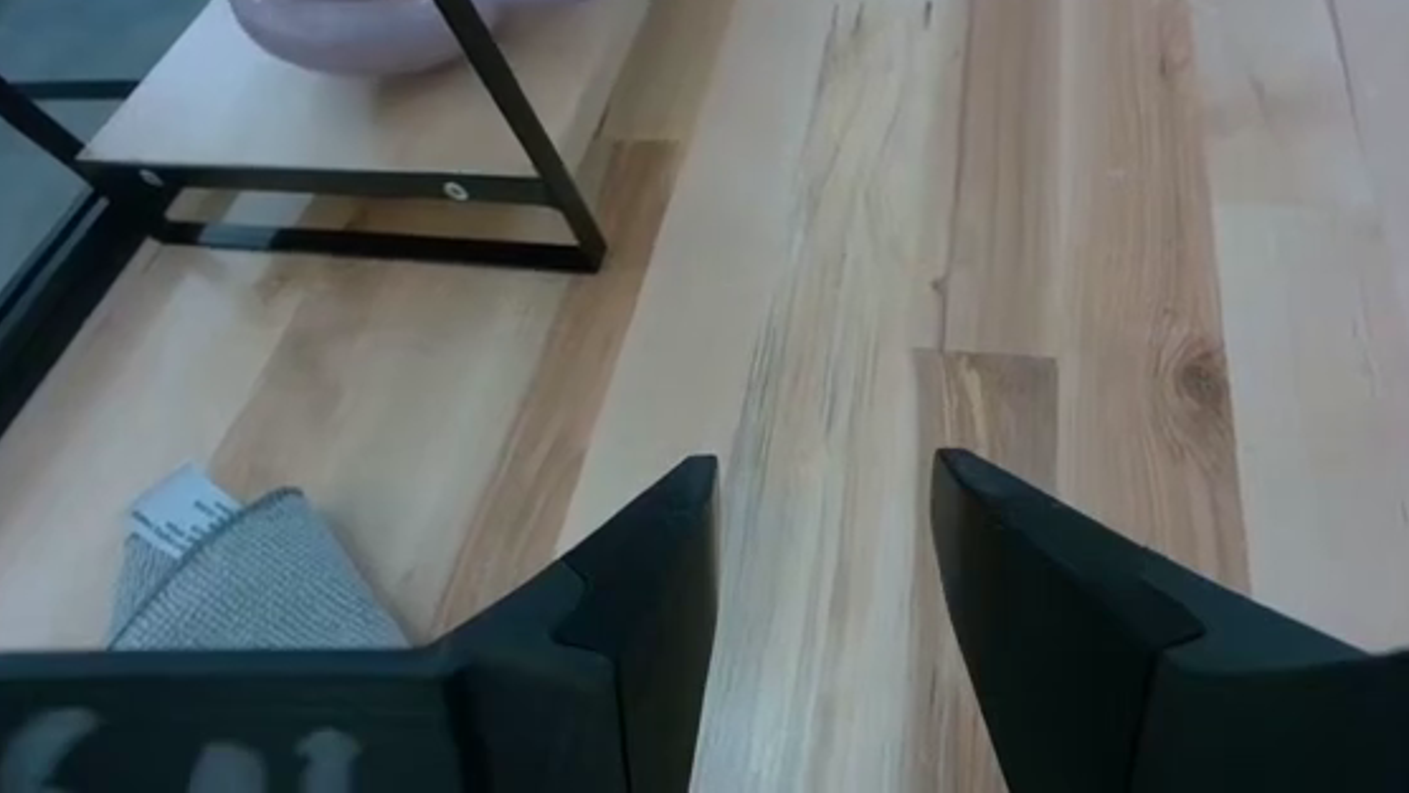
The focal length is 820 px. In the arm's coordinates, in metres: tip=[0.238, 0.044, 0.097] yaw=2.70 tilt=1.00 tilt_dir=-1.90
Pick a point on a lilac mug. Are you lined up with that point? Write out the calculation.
Lilac mug: at (335, 8)
Going straight down, the gripper lands at: (867, 690)
Gap right in the picture ≈ -0.136 m
Gap up in the picture ≈ 0.176 m
Picture right, in the arm's axes = (cos(yaw), sin(yaw)) = (cos(2.70), sin(2.70)) = (-0.904, 0.427)
Picture up, in the arm's axes = (-sin(yaw), cos(yaw)) = (-0.427, -0.904)
Move = gap right × picture right + gap up × picture up = -0.136 × (-0.904, 0.427) + 0.176 × (-0.427, -0.904) = (0.048, -0.217) m
New position = tip + move = (0.238, 0.044) + (0.048, -0.217) = (0.286, -0.173) m
Length of the move = √(0.048² + (-0.217)²) = 0.222 m
Lined up (within 0.02 m)? 0.222 ≥ 0.02, so no
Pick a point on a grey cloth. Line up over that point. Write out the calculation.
Grey cloth: at (267, 589)
Going straight down, the gripper lands at: (867, 690)
Gap right in the picture ≈ -0.148 m
Gap up in the picture ≈ 0.024 m
Picture right, in the arm's axes = (cos(yaw), sin(yaw)) = (cos(2.70), sin(2.70)) = (-0.904, 0.427)
Picture up, in the arm's axes = (-sin(yaw), cos(yaw)) = (-0.427, -0.904)
Move = gap right × picture right + gap up × picture up = -0.148 × (-0.904, 0.427) + 0.024 × (-0.427, -0.904) = (0.124, -0.085) m
New position = tip + move = (0.238, 0.044) + (0.124, -0.085) = (0.362, -0.041) m
Length of the move = √(0.124² + (-0.085)²) = 0.150 m
Lined up before the move (within 0.02 m)? 0.150 ≥ 0.02, so no
